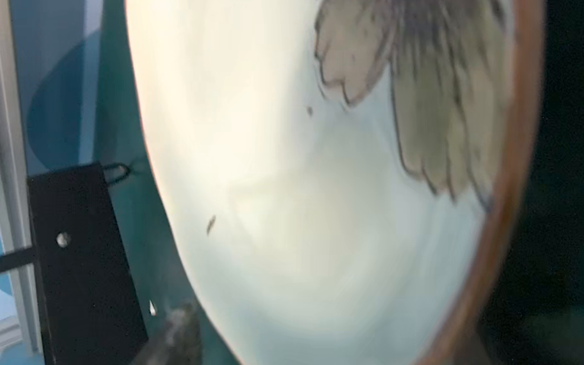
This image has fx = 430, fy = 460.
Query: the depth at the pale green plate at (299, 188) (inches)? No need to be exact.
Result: 5 inches
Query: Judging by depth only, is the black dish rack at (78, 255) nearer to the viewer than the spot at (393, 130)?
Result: no
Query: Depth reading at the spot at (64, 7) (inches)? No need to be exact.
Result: 13 inches
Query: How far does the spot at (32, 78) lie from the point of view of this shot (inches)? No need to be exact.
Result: 15 inches
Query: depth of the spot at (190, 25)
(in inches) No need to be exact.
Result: 7 inches
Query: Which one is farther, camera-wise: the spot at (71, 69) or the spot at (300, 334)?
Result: the spot at (71, 69)
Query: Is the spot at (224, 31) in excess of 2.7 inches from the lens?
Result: yes
